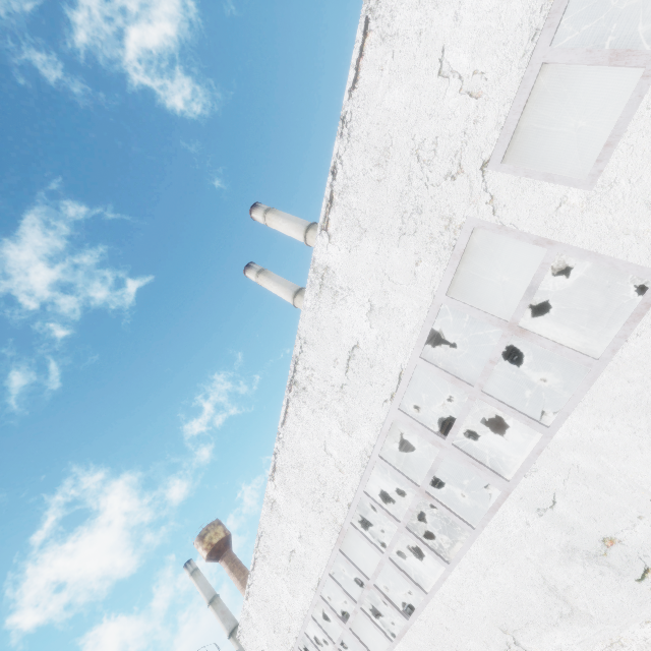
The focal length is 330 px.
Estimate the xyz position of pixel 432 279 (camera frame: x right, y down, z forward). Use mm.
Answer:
(1834, -791, 5562)

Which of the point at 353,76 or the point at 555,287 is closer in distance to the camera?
the point at 353,76

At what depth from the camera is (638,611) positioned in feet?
15.9

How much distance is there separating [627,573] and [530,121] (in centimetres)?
1311

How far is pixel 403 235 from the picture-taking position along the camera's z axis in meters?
5.70

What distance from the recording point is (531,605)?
589 cm

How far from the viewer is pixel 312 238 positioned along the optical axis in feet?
103

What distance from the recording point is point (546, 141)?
14906 millimetres

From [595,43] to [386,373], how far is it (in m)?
12.4

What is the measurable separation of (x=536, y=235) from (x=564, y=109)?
15.3 m

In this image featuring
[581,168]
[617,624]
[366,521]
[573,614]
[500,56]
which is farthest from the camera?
[366,521]

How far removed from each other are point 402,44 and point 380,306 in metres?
4.16

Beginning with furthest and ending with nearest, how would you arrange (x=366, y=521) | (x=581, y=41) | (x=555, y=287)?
(x=366, y=521), (x=555, y=287), (x=581, y=41)

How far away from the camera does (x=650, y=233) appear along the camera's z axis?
12.5 feet

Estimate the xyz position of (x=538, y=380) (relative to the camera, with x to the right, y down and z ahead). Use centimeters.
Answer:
(739, 192, 1129)

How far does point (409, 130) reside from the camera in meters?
5.21

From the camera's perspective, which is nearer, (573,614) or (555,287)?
(573,614)

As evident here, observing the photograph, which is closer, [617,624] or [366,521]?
[617,624]

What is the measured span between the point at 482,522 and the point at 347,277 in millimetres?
5355

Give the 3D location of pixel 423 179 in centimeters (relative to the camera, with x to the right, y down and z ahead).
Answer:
(159, -236, 526)

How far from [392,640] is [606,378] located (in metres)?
9.07

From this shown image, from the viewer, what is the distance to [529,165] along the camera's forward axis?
1438cm

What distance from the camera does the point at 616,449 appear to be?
4527 millimetres
